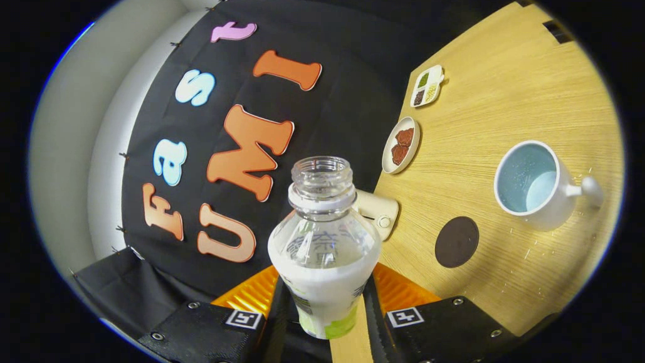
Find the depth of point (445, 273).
about 26.1 cm
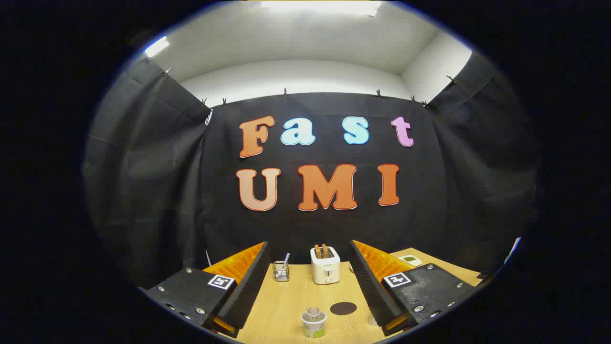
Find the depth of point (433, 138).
about 100.6 cm
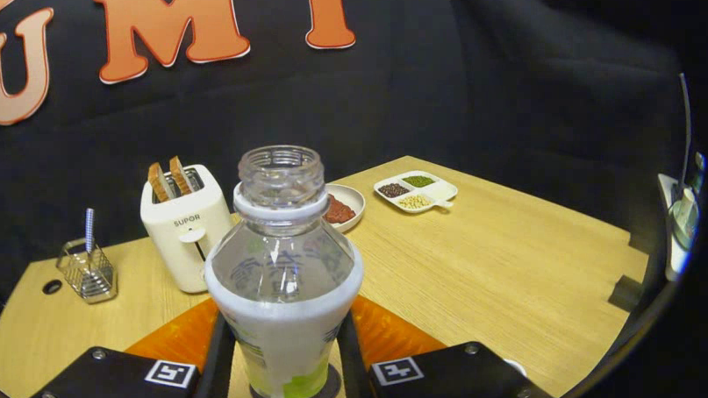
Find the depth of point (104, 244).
about 45.6 cm
